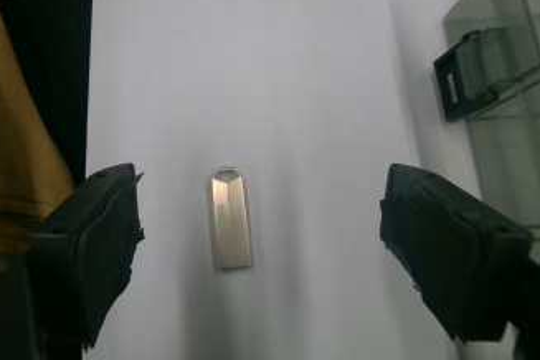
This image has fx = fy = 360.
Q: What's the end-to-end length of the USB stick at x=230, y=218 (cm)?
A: 3.9
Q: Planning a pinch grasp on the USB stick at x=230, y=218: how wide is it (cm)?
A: 1.3
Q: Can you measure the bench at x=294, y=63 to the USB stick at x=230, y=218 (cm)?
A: 7.2
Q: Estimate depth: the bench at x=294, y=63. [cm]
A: 15.5
